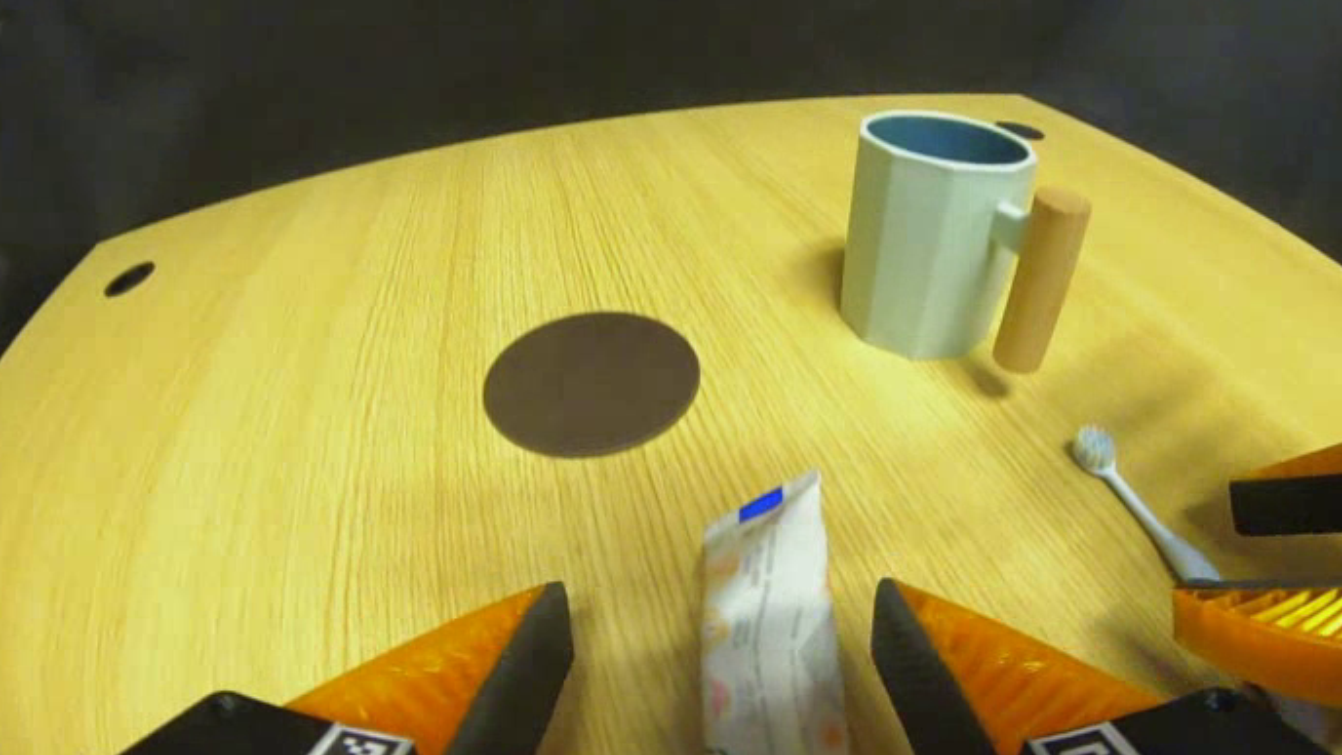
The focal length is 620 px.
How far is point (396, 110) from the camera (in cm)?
44.6
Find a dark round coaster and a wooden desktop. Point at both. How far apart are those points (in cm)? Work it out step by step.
Dark round coaster: at (592, 381), depth: about 26.2 cm
Wooden desktop: at (254, 476), depth: about 21.4 cm
Offset in the image plane: about 15.8 cm
Depth offset = 26.2 - 21.4 = 4.8 cm
Total distance = sqrt(offset in the image plane^2 + depth offset^2) = sqrt(15.8^2 + 4.8^2) = 16.5 cm
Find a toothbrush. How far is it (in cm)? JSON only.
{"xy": [1136, 498], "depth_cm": 19.7}
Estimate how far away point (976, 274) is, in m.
0.235
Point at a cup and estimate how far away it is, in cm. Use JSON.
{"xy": [931, 231], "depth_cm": 22.4}
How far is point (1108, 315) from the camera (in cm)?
29.5
